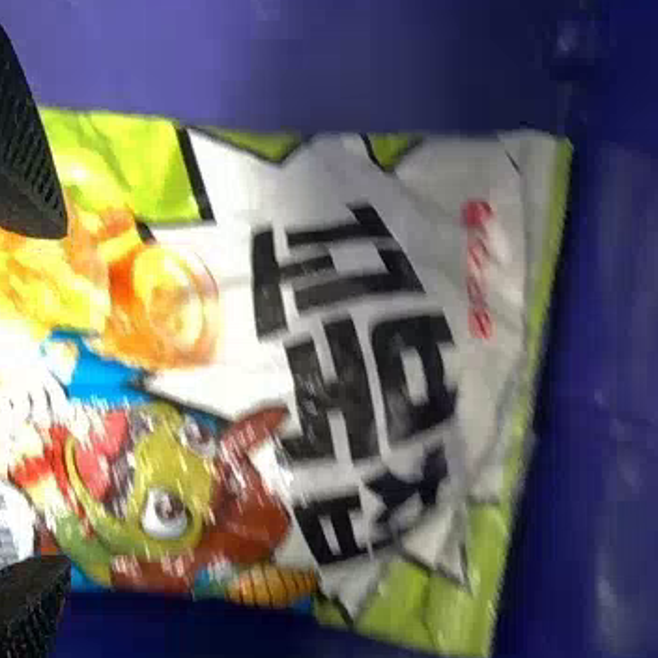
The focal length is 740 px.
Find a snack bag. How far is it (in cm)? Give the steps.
Pixel: (251, 393)
Edge pixels: (126, 587), (169, 122)
Apparent size = √((169 - 126)² + (587 - 122)²) = 467 px
True size ≈ 14.1 cm
Depth = focal length × true size / apparent size = 740 × 14.1 / 467 = 22.3 cm
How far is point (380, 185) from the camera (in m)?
0.23
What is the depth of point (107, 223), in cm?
21.2
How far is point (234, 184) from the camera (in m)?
0.22
